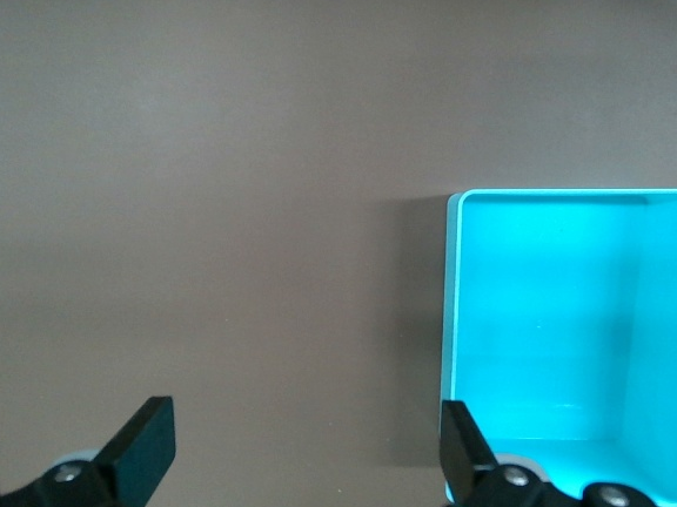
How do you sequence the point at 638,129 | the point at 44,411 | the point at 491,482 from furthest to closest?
the point at 44,411, the point at 638,129, the point at 491,482

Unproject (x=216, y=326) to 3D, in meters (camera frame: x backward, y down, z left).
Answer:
(-0.549, 0.088, 0.146)

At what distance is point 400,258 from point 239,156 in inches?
8.51

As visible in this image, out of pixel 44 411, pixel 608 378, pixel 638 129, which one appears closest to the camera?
pixel 638 129

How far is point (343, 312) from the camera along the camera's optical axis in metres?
0.539

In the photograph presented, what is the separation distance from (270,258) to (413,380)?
8.86 inches

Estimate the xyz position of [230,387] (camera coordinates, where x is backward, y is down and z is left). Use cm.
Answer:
(-56.3, 16.6, 13.2)

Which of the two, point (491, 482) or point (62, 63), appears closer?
point (491, 482)

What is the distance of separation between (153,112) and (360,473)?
1.645ft

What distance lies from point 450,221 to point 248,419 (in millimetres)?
346

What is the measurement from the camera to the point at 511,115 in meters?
0.488

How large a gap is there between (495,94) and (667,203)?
0.214 meters

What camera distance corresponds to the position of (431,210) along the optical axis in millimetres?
512

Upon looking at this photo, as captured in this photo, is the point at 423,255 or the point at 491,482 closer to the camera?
the point at 491,482

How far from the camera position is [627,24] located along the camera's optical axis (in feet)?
1.529

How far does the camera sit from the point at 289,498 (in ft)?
1.932

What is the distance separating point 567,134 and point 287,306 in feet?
1.210

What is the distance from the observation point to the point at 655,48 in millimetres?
469

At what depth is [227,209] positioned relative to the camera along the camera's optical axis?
1.711 ft

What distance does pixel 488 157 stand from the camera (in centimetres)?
49.8

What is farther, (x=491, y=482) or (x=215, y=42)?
(x=215, y=42)

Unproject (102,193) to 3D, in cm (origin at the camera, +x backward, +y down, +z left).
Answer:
(-52.4, -7.0, 27.3)

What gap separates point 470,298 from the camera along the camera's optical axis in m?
0.529
